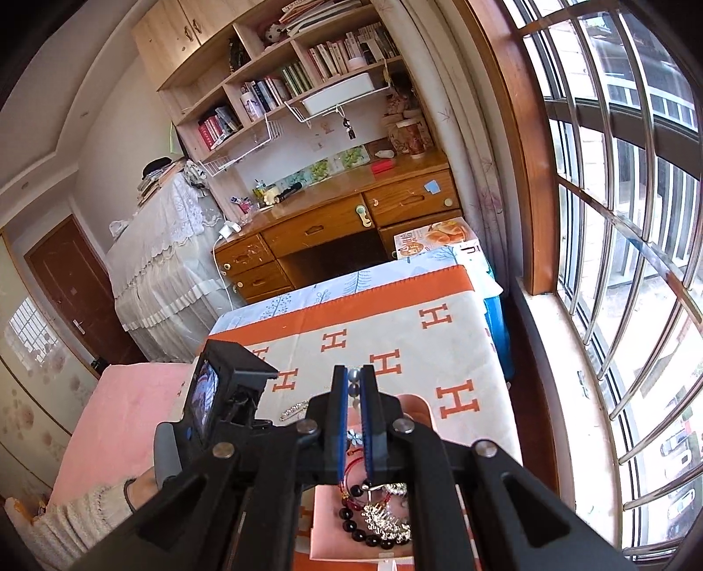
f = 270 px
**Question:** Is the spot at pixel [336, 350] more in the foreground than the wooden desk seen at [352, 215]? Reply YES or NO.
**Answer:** YES

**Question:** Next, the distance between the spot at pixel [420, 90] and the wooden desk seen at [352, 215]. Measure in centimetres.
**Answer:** ~54.8cm

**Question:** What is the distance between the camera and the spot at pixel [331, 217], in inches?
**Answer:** ~40.5in

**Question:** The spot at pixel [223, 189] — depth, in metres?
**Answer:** ~1.344m

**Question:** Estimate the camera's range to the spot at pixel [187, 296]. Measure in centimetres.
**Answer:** ~134.5cm

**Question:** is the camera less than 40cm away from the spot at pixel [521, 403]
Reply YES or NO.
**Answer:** NO

